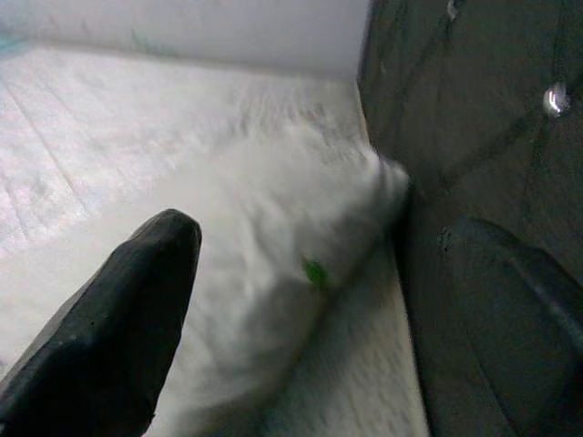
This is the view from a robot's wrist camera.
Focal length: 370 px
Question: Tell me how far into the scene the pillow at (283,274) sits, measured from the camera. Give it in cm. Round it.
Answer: ~38 cm

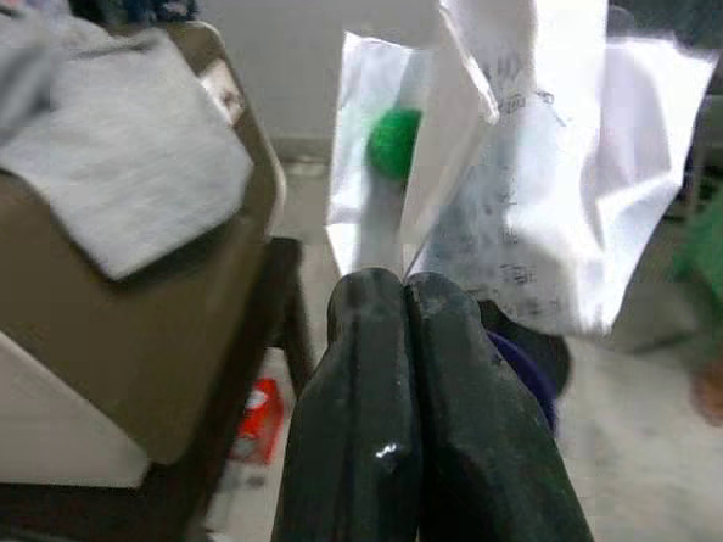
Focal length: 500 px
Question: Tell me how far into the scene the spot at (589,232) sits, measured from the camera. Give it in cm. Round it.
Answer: ~11 cm

